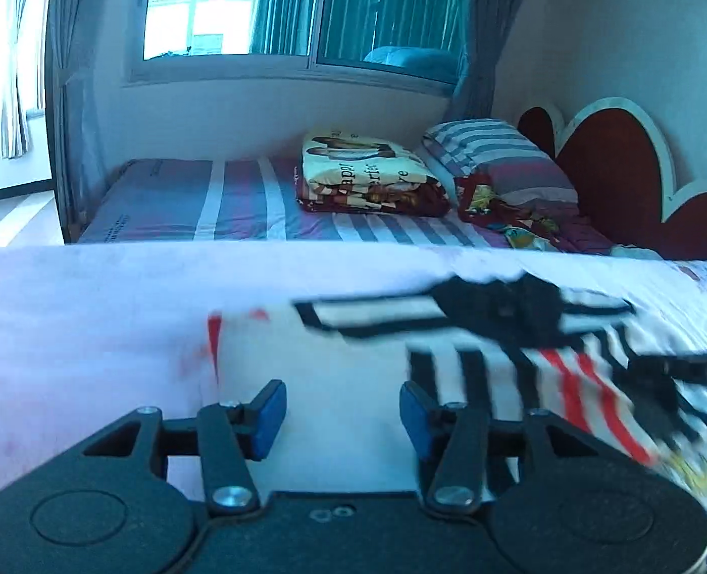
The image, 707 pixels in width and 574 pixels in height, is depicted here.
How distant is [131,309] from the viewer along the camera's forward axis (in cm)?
23.9

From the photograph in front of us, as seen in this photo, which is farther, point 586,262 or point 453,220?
point 453,220

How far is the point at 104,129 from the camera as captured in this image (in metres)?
1.26

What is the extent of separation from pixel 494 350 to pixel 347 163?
3.402ft

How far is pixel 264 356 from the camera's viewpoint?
0.21 m

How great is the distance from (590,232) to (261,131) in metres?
1.47

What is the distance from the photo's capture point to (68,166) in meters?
1.15

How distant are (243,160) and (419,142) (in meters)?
0.84

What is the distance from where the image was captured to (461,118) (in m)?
1.71

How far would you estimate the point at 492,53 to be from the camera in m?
1.54

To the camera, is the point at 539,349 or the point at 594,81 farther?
the point at 594,81

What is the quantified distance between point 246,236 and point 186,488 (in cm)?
85.8

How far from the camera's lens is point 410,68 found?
1.74 meters

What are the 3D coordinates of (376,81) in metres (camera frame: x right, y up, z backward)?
(0.112, 0.962, -1.569)

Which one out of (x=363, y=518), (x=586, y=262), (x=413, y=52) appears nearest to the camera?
(x=363, y=518)

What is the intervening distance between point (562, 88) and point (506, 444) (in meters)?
2.06

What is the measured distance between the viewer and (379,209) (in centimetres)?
115.8

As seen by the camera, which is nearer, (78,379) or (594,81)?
(78,379)

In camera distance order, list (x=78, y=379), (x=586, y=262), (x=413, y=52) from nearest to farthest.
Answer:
(x=78, y=379) → (x=586, y=262) → (x=413, y=52)

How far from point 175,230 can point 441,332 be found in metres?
0.86

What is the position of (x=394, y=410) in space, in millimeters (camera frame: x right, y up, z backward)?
(22, -67, -197)

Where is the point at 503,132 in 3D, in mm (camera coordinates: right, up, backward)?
(650, 672, -1437)

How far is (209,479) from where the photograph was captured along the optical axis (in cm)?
6.3
